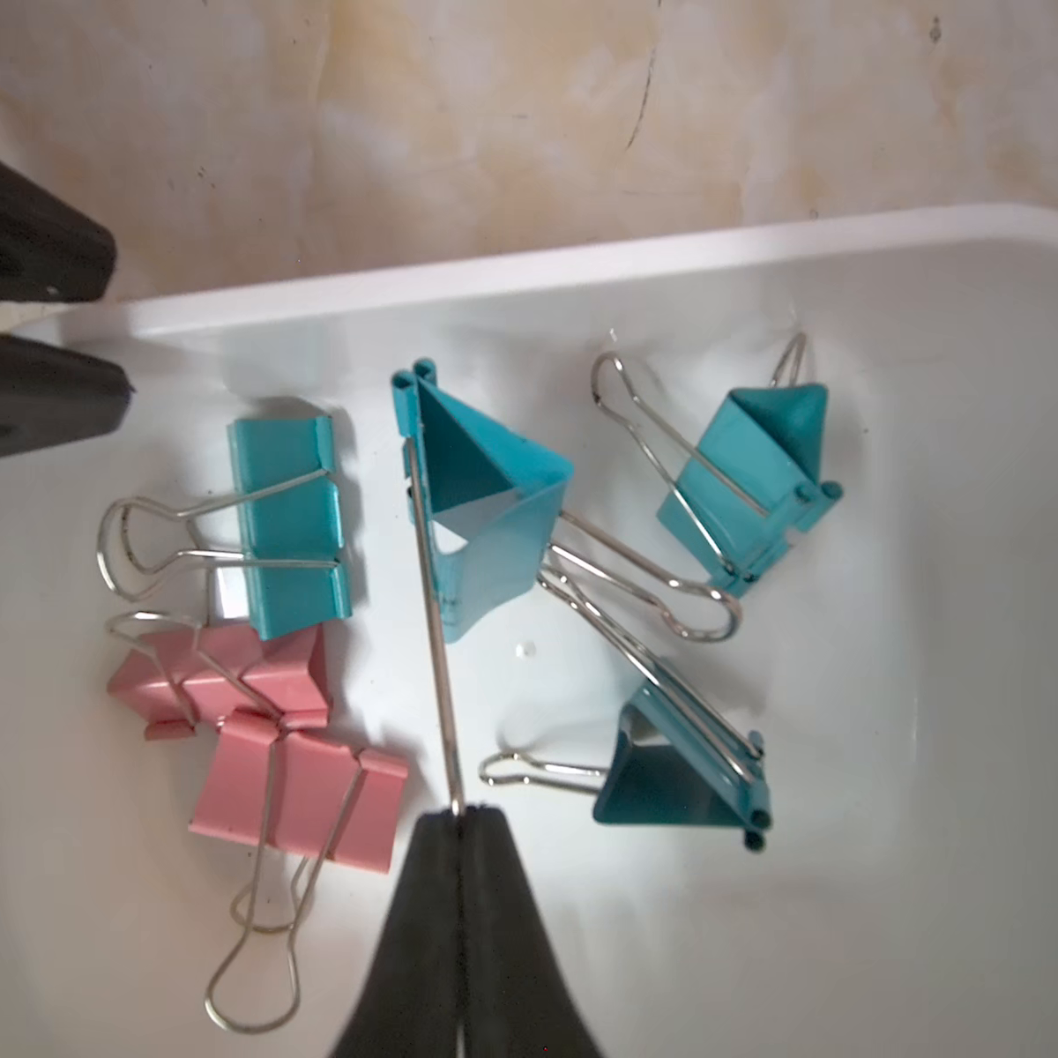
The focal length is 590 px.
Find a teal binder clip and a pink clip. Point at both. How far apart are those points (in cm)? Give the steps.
Teal binder clip: pixel (751, 494), depth ~ 12.5 cm
Pink clip: pixel (316, 765), depth ~ 15.9 cm
Difference in the image plane ~ 12.0 cm
Depth difference = 15.9 - 12.5 = 3.4 cm
Total distance = sqrt(difference in the image plane**2 + depth difference**2) = sqrt(12.0**2 + 3.4**2) = 12.5 cm
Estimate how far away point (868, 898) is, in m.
0.157
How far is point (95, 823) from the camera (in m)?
0.144
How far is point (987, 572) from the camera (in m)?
0.144
